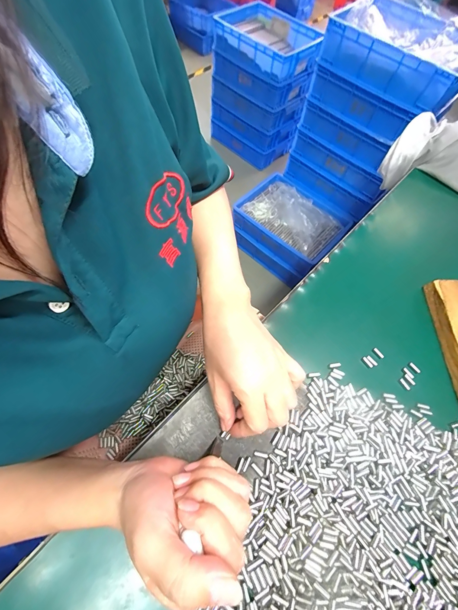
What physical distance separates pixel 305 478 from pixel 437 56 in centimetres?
107.7

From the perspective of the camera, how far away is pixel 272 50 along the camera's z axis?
3.513ft

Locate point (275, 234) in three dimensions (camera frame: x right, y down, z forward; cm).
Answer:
(17.9, -26.8, 109.6)

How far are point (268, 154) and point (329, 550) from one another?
1.527 m

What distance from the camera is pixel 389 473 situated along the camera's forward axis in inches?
10.49

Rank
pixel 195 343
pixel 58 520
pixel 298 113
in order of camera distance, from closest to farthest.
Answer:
pixel 58 520 < pixel 195 343 < pixel 298 113

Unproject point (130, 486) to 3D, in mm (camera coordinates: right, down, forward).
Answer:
(-63, 118, 186)

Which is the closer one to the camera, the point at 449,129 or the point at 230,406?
the point at 230,406

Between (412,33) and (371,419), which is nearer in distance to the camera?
(371,419)

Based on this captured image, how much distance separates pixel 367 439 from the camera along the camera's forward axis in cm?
28.0

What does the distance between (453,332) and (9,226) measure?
1.360 ft

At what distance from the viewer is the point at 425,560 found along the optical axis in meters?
0.245

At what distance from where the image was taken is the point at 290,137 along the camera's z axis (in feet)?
4.776

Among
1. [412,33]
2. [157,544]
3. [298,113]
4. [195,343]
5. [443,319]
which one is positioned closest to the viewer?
[157,544]

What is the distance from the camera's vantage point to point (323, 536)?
0.239 metres

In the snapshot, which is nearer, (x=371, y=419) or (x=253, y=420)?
(x=253, y=420)

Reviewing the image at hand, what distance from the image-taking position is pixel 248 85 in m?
1.224

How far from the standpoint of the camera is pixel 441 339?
33.9 cm

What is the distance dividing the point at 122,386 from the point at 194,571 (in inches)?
4.75

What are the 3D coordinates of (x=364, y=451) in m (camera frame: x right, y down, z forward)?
(0.128, 0.139, 0.273)

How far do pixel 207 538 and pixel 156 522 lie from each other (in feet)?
0.095

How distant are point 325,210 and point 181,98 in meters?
1.047

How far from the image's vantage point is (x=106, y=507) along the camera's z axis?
195 mm
